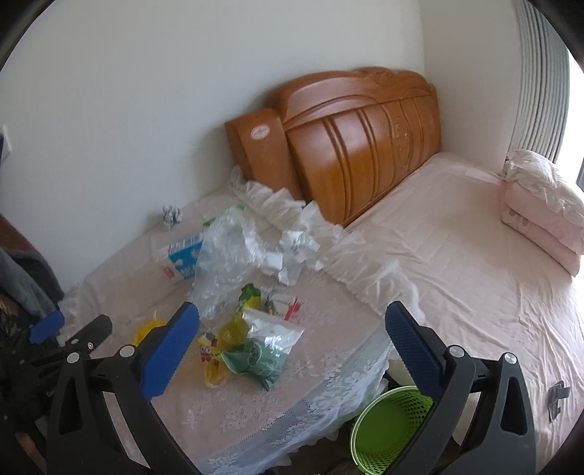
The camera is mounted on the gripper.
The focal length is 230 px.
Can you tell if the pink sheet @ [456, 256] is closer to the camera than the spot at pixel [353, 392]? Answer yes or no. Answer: no
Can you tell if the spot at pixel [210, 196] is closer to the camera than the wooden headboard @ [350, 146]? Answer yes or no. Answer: yes
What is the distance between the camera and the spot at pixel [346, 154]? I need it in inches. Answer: 28.6 in
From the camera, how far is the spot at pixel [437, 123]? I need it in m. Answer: 1.140 m
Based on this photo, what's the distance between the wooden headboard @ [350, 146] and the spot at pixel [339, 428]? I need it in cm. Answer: 98.2 cm
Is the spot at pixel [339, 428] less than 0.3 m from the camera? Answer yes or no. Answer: no
